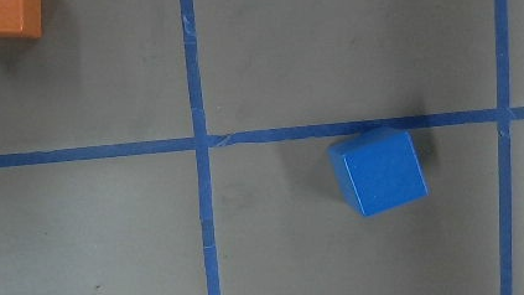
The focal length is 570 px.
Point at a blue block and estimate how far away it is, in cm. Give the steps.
Pixel: (375, 165)
Edges: (340, 184), (416, 156)
Size in the image = √((416 - 340)² + (184 - 156)²) = 81 px
Actual size ≈ 5.7 cm
Depth = focal length · actual size / size in the image = 570 · 5.7 / 81 = 40.1 cm
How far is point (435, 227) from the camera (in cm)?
45.9
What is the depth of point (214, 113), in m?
0.446
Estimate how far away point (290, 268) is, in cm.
46.3
